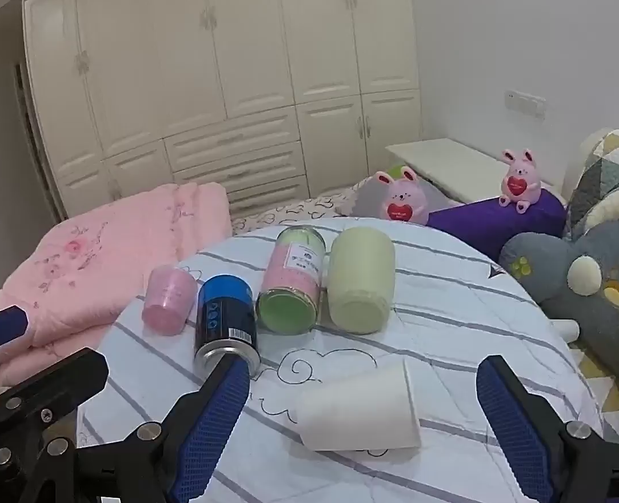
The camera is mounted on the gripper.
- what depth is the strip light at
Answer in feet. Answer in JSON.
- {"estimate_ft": null}
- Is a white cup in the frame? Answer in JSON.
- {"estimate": true}
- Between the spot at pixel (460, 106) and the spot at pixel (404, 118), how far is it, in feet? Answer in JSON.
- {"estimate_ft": 1.7}
